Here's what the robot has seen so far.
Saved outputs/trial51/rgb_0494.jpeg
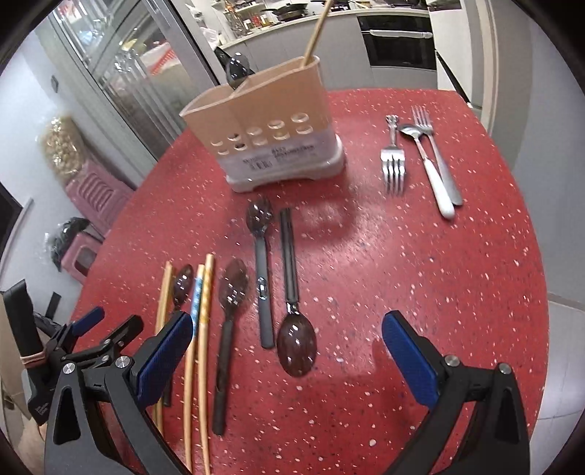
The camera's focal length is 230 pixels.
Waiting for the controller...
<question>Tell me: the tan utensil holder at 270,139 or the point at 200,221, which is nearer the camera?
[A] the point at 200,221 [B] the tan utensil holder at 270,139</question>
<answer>B</answer>
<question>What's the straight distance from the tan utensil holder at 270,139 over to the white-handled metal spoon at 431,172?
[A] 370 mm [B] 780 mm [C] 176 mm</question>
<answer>C</answer>
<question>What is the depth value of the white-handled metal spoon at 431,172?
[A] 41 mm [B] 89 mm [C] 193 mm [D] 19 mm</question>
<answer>C</answer>
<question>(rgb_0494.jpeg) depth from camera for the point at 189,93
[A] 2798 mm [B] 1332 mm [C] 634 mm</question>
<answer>C</answer>
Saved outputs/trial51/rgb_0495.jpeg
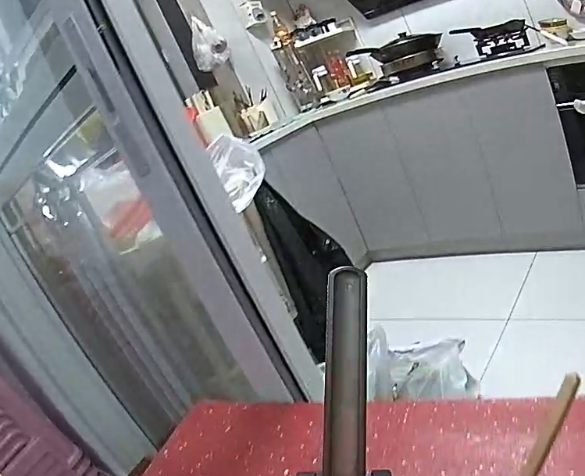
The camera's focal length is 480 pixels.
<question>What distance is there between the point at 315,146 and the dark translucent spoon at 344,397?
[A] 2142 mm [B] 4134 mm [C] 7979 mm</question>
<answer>A</answer>
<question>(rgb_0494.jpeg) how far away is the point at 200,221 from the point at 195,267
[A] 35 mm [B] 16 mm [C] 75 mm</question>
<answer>C</answer>
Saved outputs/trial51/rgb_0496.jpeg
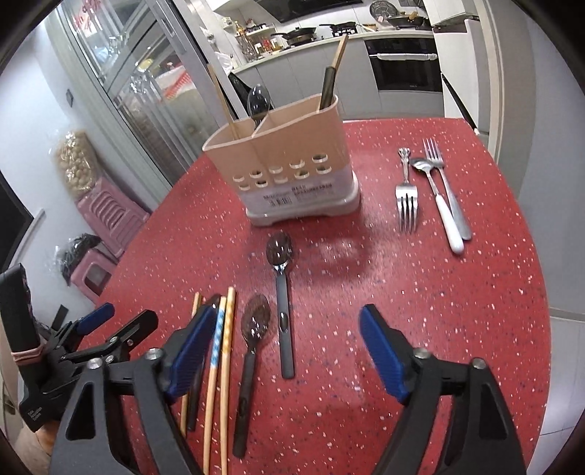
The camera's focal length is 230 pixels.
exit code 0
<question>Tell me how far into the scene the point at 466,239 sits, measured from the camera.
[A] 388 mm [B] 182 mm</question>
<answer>B</answer>
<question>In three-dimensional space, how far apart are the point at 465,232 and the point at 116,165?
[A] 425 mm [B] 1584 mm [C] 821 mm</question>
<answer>B</answer>
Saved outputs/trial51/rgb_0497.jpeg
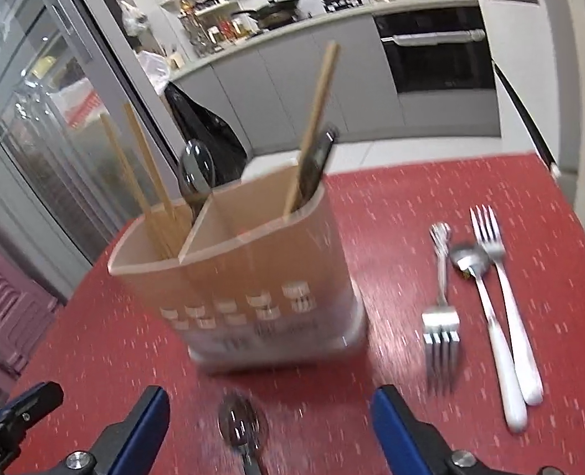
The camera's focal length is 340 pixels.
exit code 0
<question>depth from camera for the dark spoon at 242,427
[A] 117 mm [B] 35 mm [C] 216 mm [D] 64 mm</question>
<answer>C</answer>
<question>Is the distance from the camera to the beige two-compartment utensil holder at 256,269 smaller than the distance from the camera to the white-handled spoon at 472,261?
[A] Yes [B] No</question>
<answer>A</answer>
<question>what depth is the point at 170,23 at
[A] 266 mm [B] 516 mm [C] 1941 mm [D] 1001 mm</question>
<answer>C</answer>
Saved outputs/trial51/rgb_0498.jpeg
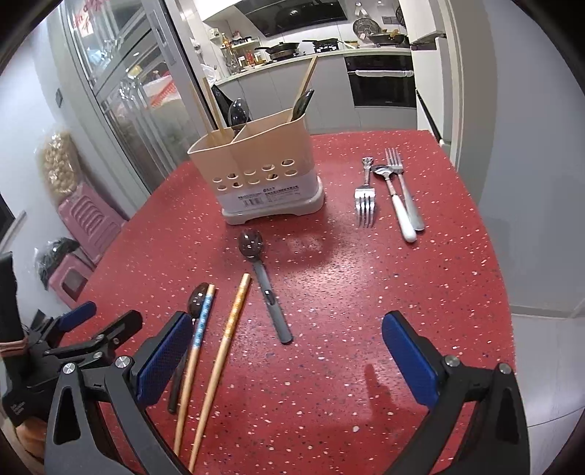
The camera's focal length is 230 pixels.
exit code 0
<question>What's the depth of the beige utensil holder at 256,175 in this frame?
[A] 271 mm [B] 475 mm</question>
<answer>A</answer>
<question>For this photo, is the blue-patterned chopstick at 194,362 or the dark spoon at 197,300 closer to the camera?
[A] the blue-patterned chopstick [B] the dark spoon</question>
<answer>A</answer>
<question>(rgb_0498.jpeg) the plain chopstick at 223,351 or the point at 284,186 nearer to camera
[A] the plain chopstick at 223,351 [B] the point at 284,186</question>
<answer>A</answer>
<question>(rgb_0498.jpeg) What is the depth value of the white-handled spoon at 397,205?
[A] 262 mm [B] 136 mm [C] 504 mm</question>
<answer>A</answer>
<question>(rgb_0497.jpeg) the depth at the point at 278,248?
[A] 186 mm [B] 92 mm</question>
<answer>A</answer>
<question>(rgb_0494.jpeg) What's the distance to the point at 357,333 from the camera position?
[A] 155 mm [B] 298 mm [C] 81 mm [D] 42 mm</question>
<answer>A</answer>
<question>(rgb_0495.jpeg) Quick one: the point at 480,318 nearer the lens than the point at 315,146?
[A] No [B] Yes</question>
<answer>B</answer>
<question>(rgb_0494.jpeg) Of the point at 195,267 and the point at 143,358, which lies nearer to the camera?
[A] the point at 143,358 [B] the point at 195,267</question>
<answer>A</answer>
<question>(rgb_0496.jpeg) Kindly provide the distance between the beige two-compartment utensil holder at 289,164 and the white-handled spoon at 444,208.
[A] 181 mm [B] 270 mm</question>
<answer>A</answer>
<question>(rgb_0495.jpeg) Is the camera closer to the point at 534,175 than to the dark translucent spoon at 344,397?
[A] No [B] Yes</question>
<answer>A</answer>
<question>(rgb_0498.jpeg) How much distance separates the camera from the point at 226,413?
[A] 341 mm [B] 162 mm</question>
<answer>B</answer>
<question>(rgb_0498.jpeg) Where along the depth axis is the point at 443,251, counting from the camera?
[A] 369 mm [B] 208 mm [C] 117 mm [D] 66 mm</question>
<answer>B</answer>
